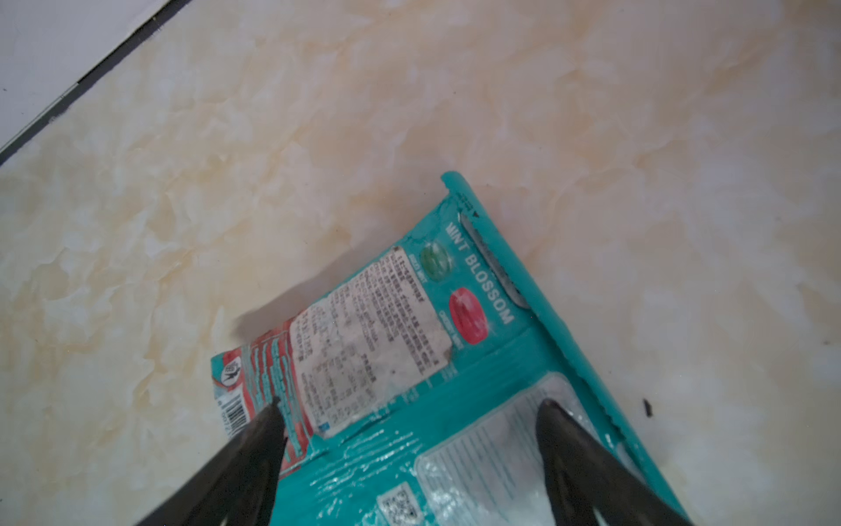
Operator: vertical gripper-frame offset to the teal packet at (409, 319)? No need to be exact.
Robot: 14 millimeters up
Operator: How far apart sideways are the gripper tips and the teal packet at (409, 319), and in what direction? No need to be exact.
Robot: 2 millimeters to the right
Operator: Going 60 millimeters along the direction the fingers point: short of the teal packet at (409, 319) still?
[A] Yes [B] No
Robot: [B] No
